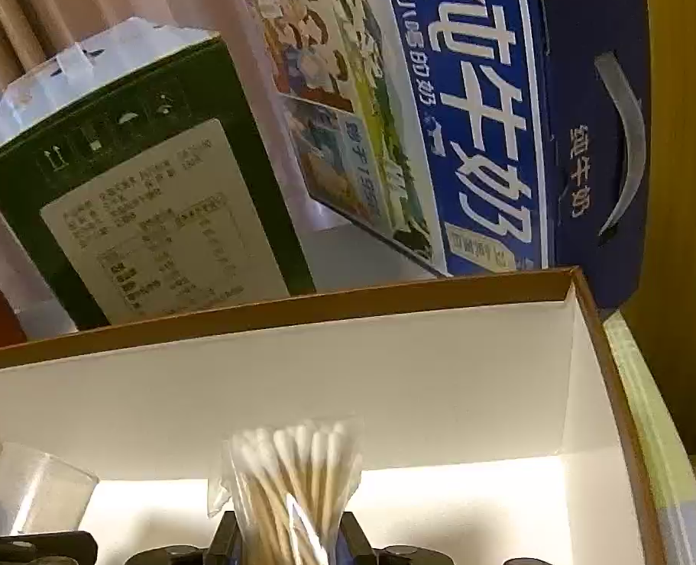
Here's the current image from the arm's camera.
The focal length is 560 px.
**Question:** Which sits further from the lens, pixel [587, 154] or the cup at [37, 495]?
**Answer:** Pixel [587, 154].

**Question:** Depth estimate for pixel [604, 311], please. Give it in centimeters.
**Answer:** ~32.3 cm.

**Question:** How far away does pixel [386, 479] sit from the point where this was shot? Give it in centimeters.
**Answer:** ~27.3 cm.

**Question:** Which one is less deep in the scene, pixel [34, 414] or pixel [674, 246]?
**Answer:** Pixel [34, 414].

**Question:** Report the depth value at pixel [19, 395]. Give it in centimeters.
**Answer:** ~25.9 cm.

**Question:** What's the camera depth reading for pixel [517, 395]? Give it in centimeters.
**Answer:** ~23.2 cm.

